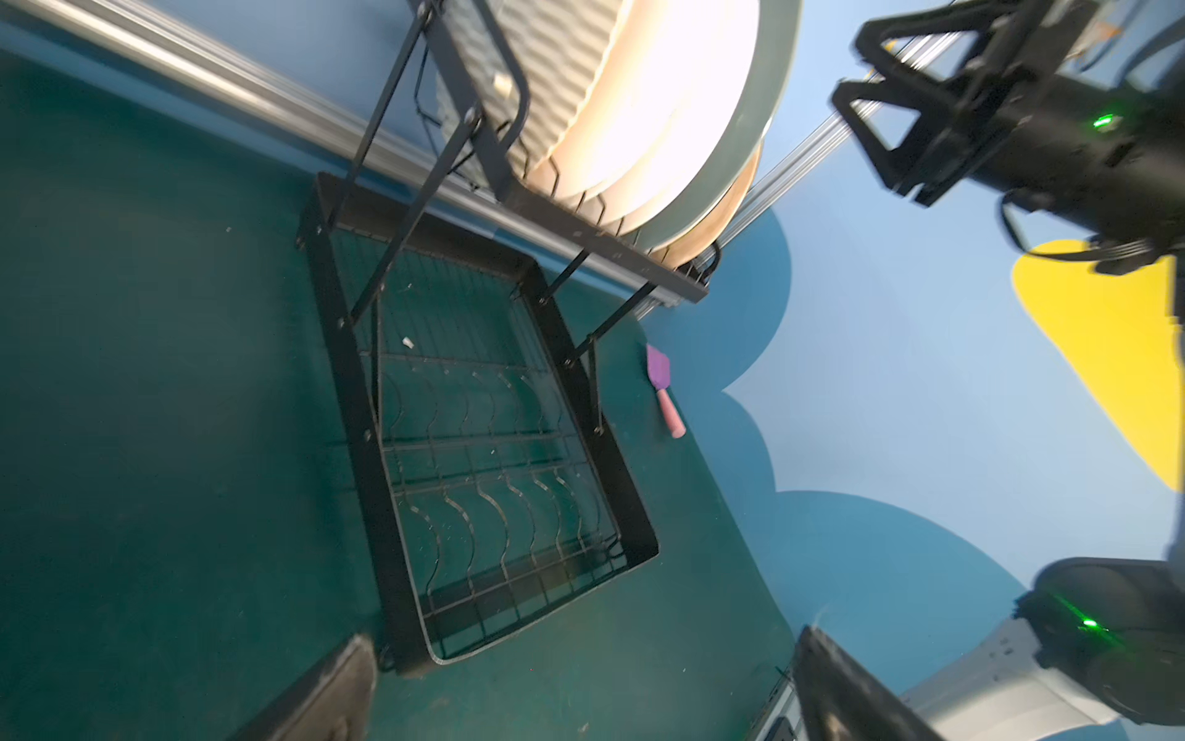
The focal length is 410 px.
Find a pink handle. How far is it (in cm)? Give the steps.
Position in the image: (664, 399)
Endpoints: (659, 389), (681, 436)
Apparent size = sqrt((681 - 659)^2 + (436 - 389)^2) = 52 px
Physical size: about 9.0 cm
Distance from the camera = focal length * physical size / apparent size = 410 * 9.0 / 52 = 71.0 cm
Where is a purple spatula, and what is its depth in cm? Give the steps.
Position in the image: (656, 361)
Endpoints: (653, 347), (675, 437)
Apparent size = sqrt((675 - 653)^2 + (437 - 347)^2) = 93 px
Physical size: about 17.9 cm
Distance from the camera = focal length * physical size / apparent size = 410 * 17.9 / 93 = 78.9 cm
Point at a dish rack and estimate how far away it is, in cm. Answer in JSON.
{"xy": [503, 510], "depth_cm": 41.9}
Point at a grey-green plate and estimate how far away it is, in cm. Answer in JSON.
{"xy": [763, 91], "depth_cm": 24.9}
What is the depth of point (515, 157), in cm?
22.0
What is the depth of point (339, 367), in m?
0.326
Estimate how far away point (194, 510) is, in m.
0.258
